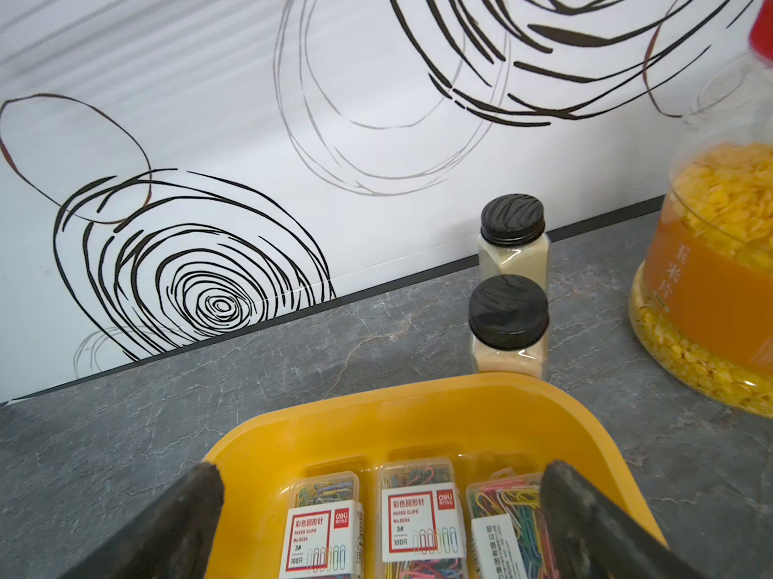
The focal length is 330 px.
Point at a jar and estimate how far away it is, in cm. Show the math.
Location: (743, 307)
Endpoints: (744, 56), (744, 409)
Apparent span = 409 - 56 = 353 px
Physical span ≈ 17.8 cm
Depth = focal length · physical span / apparent span = 330 · 17.8 / 353 = 16.6 cm
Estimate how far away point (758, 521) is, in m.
0.174
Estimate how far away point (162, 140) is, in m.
0.299
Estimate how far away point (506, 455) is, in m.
0.214
